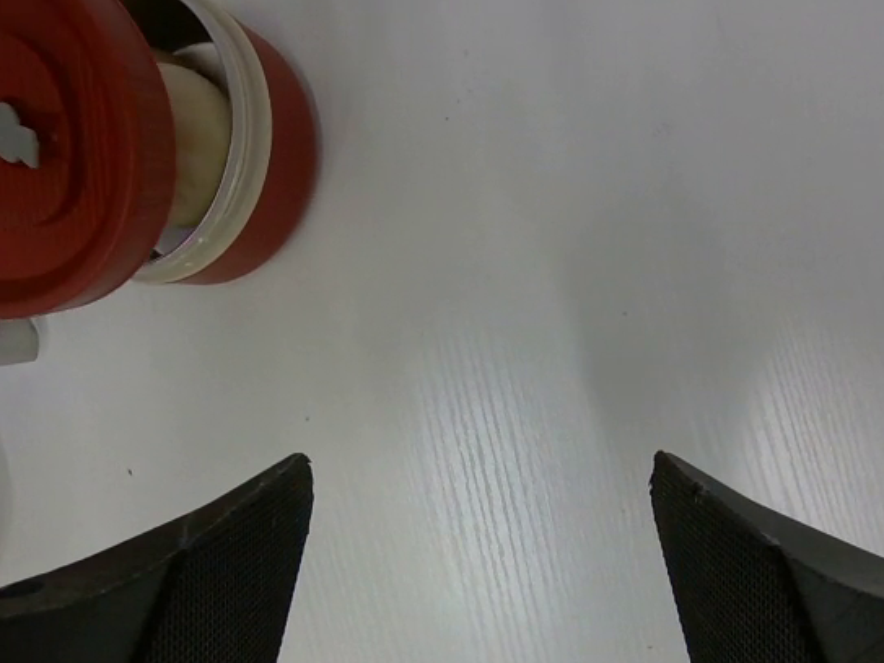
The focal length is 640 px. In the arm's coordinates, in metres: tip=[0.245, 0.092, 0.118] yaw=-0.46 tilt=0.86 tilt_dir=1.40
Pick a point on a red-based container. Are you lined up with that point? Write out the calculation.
Red-based container: at (74, 227)
Spot straight below the gripper: (568, 416)
Error right in the picture ≈ -0.127 m
Error up in the picture ≈ 0.065 m
Picture right, in the arm's axes = (cos(yaw), sin(yaw)) = (cos(-0.46), sin(-0.46)) = (0.896, -0.444)
Picture up, in the arm's axes = (-sin(yaw), cos(yaw)) = (0.444, 0.896)
Move = error right · picture right + error up · picture up = -0.127 · (0.896, -0.444) + 0.065 · (0.444, 0.896) = (-0.085, 0.115) m
Goal = tip + move = (0.245, 0.092) + (-0.085, 0.115) = (0.160, 0.207) m
Length of the move = √((-0.085)² + 0.115²) = 0.143 m
Lined up (within 0.02 m)? 0.143 ≥ 0.02, so no
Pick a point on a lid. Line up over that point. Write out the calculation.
Lid: at (70, 126)
Spot straight below the gripper: (568, 416)
Error right in the picture ≈ -0.119 m
Error up in the picture ≈ 0.092 m
Picture right, in the arm's axes = (cos(yaw), sin(yaw)) = (cos(-0.46), sin(-0.46)) = (0.896, -0.444)
Picture up, in the arm's axes = (-sin(yaw), cos(yaw)) = (0.444, 0.896)
Move = error right · picture right + error up · picture up = -0.119 · (0.896, -0.444) + 0.092 · (0.444, 0.896) = (-0.066, 0.135) m
Goal = tip + move = (0.245, 0.092) + (-0.066, 0.135) = (0.179, 0.227) m
Length of the move = √((-0.066)² + 0.135²) = 0.150 m
Lined up before moving (within 0.02 m)? 0.150 ≥ 0.02, so no
